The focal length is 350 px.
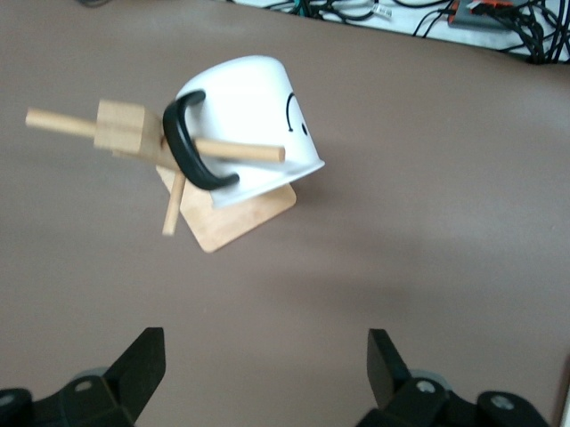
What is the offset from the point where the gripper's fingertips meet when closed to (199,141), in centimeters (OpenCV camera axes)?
(-4.3, -10.8, 4.4)

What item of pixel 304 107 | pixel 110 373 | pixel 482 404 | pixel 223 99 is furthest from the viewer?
pixel 304 107

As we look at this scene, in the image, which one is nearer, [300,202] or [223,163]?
[223,163]

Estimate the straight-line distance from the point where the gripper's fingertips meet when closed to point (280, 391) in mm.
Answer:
420

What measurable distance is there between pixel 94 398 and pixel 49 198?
0.532m

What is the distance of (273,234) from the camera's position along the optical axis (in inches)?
20.69

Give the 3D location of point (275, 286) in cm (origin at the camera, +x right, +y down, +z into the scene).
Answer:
(-1.9, 10.5, 52.7)

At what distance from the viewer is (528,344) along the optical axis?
20.85 inches

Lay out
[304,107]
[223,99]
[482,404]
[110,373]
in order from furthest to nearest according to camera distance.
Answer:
1. [304,107]
2. [223,99]
3. [110,373]
4. [482,404]

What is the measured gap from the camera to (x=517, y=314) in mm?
529

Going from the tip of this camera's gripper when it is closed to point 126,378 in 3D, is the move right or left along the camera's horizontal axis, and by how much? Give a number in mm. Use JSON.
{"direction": "left", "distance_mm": 45}

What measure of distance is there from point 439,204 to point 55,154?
0.591 m

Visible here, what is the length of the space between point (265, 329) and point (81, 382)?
440 millimetres

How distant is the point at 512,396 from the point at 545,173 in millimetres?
555

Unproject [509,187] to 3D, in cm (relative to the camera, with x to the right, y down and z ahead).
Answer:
(34.0, -4.6, 52.5)

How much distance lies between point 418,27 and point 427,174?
0.746 ft

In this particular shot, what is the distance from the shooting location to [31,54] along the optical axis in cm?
52.0

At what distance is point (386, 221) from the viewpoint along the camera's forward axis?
526 millimetres

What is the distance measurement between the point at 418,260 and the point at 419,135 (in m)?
0.190

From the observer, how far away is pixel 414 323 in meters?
0.529

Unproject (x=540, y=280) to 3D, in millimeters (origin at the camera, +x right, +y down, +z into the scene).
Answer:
(389, 98, 528)

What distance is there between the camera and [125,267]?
526 mm

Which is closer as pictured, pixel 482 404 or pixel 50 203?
pixel 482 404

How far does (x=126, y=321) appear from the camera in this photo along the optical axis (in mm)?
527

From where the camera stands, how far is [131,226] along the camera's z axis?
0.525m

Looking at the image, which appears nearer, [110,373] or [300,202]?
[110,373]

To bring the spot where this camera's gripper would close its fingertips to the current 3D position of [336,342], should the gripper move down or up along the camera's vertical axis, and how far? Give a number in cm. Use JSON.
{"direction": "down", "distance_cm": 13.0}
